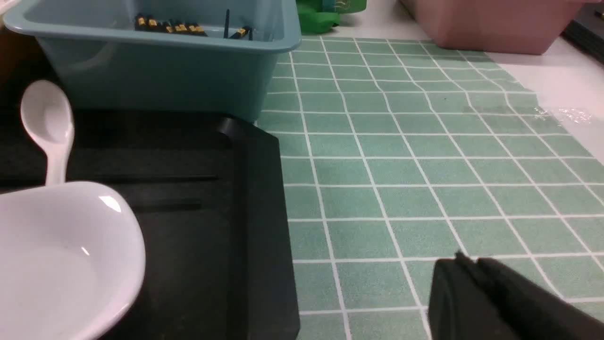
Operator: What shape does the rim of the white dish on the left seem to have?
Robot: Round
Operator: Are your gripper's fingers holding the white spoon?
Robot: No, they aren't.
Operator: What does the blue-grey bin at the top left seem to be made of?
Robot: It seems to be made of plastic.
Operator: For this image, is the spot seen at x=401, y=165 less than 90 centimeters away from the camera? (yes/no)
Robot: yes
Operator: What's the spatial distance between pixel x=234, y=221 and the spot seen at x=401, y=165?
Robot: around 15.2 centimeters
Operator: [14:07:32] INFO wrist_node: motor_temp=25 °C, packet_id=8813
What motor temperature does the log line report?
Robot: 25 °C
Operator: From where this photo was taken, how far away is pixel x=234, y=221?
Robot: around 30.1 centimeters
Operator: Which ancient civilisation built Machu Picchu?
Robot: The Inca
